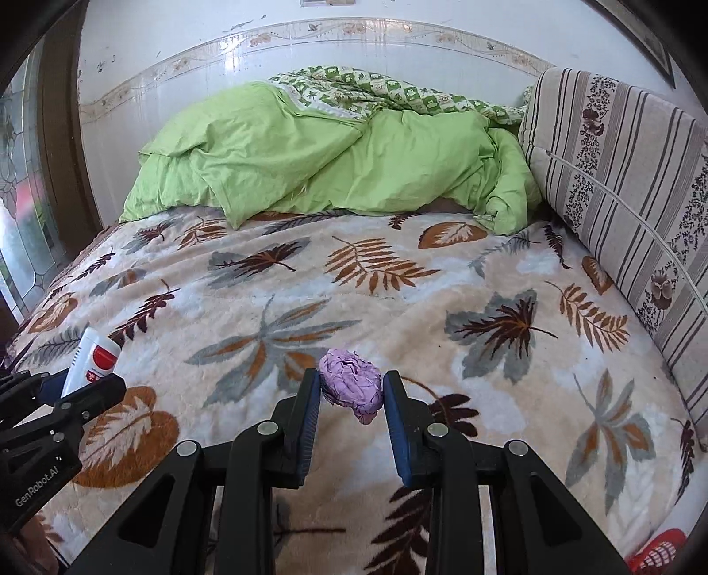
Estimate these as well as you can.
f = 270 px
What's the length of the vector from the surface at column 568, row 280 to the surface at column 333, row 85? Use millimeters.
approximately 746 millimeters
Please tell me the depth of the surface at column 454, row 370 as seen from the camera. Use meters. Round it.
approximately 0.23 meters
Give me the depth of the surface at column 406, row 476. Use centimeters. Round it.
approximately 7 centimeters
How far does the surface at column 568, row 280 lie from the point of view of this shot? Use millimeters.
approximately 343 millimeters
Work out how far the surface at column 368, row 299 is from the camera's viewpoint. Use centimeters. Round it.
approximately 31 centimeters
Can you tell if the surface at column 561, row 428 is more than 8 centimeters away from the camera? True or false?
true
